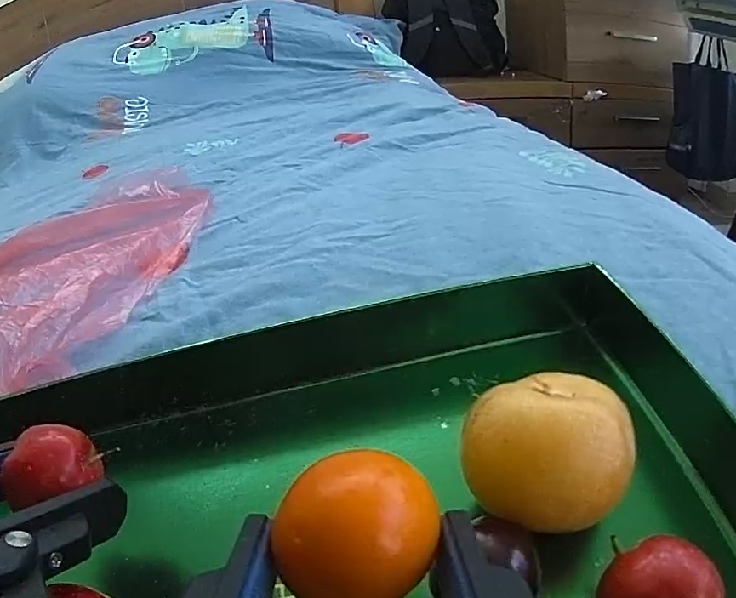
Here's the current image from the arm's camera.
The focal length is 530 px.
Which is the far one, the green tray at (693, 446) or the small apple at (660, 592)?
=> green tray
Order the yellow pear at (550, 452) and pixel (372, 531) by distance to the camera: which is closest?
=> pixel (372, 531)
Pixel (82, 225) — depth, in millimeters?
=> 416
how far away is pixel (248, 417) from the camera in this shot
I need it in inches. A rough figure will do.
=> 8
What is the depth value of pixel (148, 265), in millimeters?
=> 333
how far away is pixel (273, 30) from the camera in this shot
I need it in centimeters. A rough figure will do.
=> 110
